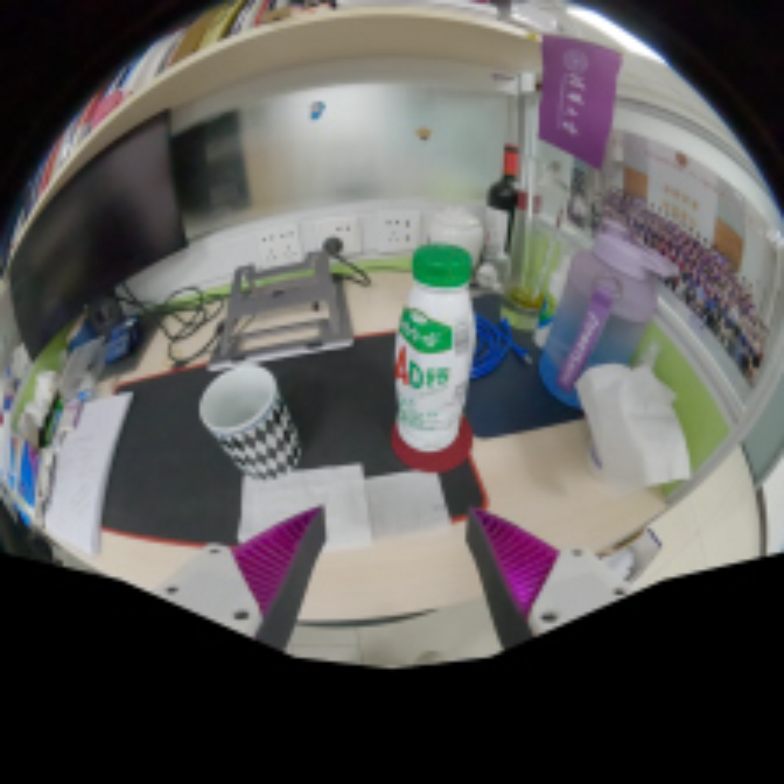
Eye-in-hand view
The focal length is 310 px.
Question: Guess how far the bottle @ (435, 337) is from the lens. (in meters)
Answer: 0.208 m

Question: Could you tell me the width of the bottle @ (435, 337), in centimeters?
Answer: 5.8 cm

